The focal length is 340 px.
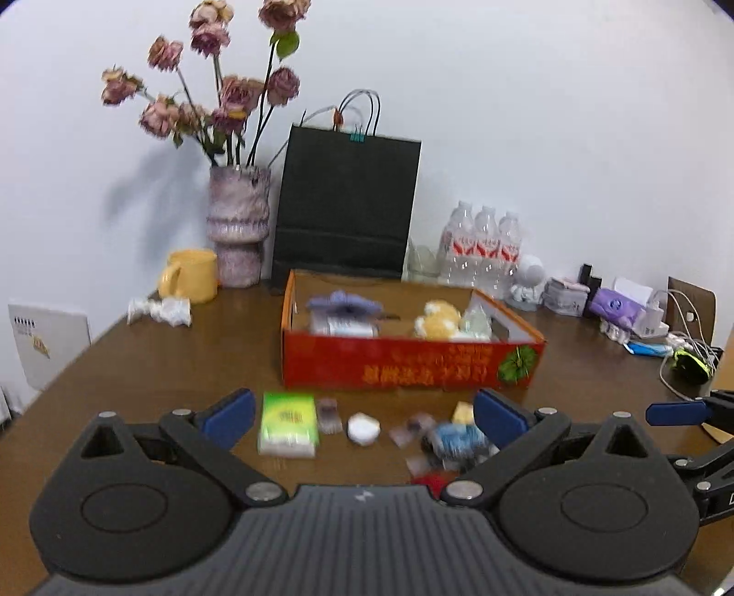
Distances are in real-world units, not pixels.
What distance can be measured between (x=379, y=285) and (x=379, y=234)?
0.415 ft

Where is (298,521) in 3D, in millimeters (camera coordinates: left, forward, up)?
(12, 51, -37)

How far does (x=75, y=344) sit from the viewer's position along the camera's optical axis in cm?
74.9

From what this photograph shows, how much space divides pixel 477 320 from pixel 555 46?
32.06 inches

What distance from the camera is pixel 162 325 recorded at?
44.9cm

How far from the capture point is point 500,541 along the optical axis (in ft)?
0.147

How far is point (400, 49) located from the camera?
0.608 m

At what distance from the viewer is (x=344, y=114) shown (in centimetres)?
65.5

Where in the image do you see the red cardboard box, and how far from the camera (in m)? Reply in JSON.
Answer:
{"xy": [413, 362], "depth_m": 0.371}

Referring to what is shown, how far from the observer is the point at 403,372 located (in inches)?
14.77

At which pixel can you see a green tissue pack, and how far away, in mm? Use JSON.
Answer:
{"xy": [288, 424], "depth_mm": 277}

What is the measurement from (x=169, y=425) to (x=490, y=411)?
0.364ft

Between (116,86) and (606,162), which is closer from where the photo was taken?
(116,86)

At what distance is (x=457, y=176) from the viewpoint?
2.388 feet

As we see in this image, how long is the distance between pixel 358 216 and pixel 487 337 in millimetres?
328

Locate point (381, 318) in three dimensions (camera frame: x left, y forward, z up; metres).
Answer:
(-0.028, 0.590, -0.020)

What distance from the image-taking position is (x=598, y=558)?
0.034 metres

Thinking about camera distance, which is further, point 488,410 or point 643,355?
point 643,355
